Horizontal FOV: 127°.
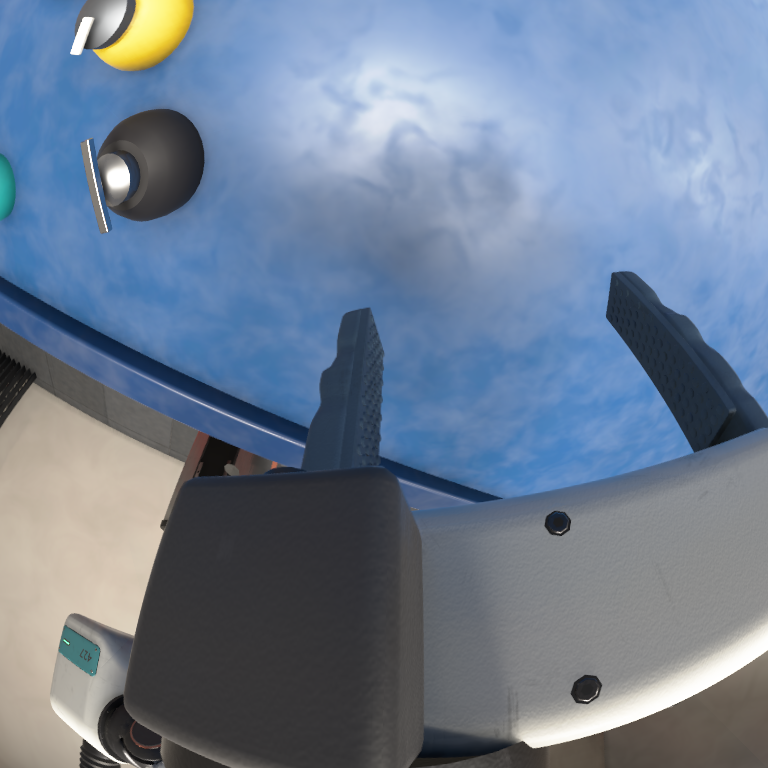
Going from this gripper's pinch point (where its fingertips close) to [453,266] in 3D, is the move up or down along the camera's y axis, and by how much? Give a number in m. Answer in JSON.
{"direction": "up", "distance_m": 0.056}

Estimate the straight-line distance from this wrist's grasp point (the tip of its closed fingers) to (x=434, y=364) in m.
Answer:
0.148

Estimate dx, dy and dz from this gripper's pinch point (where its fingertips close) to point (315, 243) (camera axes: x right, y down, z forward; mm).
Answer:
(-42, -69, 74)

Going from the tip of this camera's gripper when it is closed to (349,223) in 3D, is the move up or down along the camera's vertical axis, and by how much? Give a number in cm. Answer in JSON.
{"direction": "up", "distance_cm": 7.9}

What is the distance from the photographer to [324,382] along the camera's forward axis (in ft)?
0.328

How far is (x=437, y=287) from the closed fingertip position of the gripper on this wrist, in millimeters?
112

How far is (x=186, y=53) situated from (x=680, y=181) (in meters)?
0.334

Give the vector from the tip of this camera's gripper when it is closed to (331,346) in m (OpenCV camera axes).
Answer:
(-0.039, -0.008, 0.132)

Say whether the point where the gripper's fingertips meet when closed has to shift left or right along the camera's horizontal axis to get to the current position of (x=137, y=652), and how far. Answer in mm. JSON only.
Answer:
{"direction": "left", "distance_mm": 26}

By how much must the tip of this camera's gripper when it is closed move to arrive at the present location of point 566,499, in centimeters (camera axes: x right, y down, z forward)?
(3.1, 4.0, -8.7)

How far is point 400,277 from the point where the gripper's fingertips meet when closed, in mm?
104

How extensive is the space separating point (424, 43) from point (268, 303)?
0.663 feet

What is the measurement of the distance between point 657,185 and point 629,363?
165mm

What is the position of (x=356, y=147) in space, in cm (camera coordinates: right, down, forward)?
(-1.6, -13.6, 16.7)

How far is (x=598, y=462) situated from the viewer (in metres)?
0.377

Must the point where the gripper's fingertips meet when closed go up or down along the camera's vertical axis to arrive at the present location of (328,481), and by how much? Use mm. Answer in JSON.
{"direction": "down", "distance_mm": 32}

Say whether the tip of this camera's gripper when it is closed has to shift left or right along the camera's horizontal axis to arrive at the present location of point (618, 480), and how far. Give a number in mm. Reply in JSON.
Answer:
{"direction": "right", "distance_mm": 42}

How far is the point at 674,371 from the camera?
0.263ft

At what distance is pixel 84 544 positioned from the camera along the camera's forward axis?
1305mm

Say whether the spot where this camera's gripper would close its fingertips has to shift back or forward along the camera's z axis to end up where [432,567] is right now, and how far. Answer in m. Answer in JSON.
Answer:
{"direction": "back", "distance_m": 0.089}
